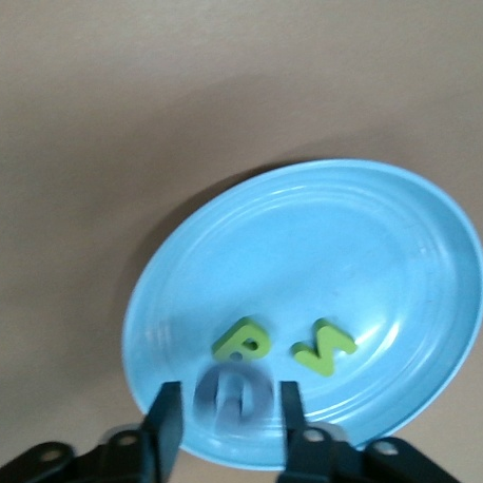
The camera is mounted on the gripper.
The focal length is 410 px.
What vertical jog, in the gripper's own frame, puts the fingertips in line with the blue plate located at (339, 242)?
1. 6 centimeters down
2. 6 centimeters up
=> 2
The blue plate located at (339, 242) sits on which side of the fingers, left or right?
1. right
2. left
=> 1
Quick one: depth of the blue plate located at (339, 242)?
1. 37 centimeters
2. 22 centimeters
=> 2
